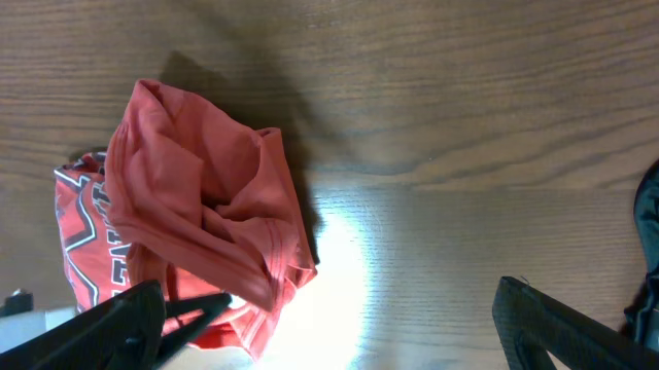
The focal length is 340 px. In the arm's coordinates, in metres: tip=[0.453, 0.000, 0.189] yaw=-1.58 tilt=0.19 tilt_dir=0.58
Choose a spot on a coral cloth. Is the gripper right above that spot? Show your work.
Coral cloth: at (230, 229)
Going straight down, the gripper lands at: (352, 162)
Gap right in the image ≈ -0.084 m
Gap up in the image ≈ -0.037 m
Image right, in the arm's axes = (cos(yaw), sin(yaw)) = (cos(-1.58), sin(-1.58)) = (-0.009, -1.000)
Image up, in the arm's axes = (-sin(yaw), cos(yaw)) = (1.000, -0.009)
Move = gap right × image right + gap up × image up = -0.084 × (-0.009, -1.000) + (-0.037) × (1.000, -0.009) = (-0.036, 0.084) m
Target = tip + move = (0.453, 0.000) + (-0.036, 0.084) = (0.417, 0.084) m
Distance to move = √((-0.036)² + 0.084²) = 0.091 m
Lined up (within 0.02 m)? 0.091 ≥ 0.02, so no
